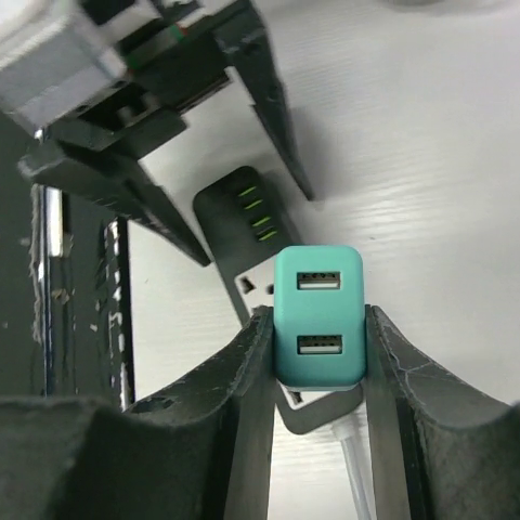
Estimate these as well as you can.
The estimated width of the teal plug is 0.024 metres.
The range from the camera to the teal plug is 0.127 metres.
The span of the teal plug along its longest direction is 0.039 metres.
